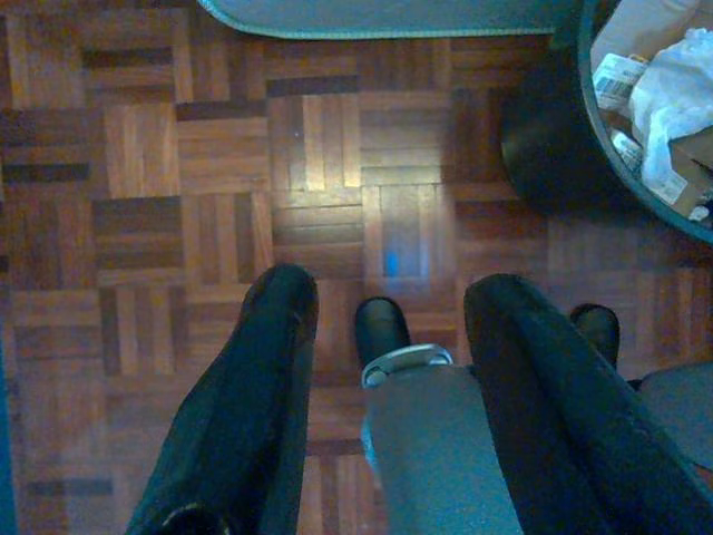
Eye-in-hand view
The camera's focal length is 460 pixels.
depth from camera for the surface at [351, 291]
about 63.4 cm

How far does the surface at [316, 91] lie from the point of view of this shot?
about 61.9 cm

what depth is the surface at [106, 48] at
about 61.7 cm

